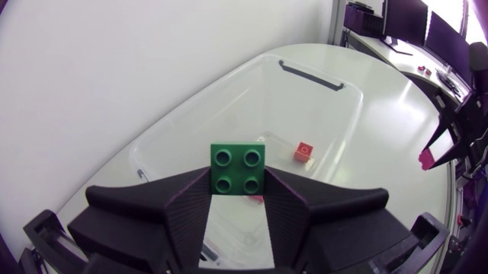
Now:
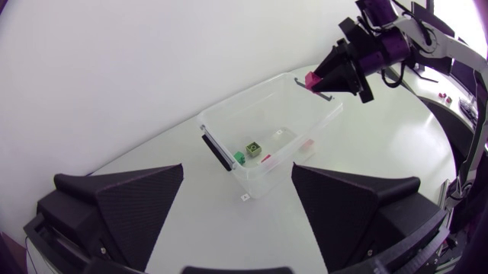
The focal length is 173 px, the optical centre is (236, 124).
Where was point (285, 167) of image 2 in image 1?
hidden
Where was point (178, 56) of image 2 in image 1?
[106, 54]
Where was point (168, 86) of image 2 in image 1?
[100, 98]
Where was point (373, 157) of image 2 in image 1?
[382, 153]
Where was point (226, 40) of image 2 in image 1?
[171, 22]
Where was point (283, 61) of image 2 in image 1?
[248, 44]
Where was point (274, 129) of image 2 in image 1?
[254, 137]
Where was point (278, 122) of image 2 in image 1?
[258, 126]
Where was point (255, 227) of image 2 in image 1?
out of view
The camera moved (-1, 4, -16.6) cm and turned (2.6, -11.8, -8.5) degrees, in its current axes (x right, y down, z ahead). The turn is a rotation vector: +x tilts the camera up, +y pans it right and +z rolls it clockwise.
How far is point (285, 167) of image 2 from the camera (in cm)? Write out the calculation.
Match in image 1: hidden, so can't triangulate
Depth ~ 37.5 cm
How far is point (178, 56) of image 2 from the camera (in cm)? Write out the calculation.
Match in image 1: (106, 54)
Lens distortion: too large to triangulate
Depth ~ 50.3 cm
